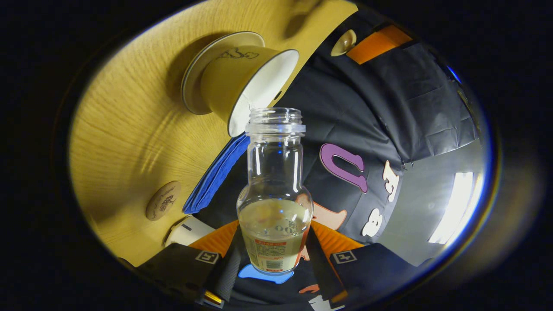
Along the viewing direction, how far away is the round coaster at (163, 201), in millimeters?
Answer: Around 145 millimeters
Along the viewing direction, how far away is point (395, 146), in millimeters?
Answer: Around 888 millimeters
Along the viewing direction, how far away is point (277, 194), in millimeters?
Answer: Around 85 millimeters
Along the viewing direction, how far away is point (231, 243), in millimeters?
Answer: Around 82 millimeters
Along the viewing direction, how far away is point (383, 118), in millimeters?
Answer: Around 715 millimeters
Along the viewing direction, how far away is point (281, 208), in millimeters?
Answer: Around 82 millimeters
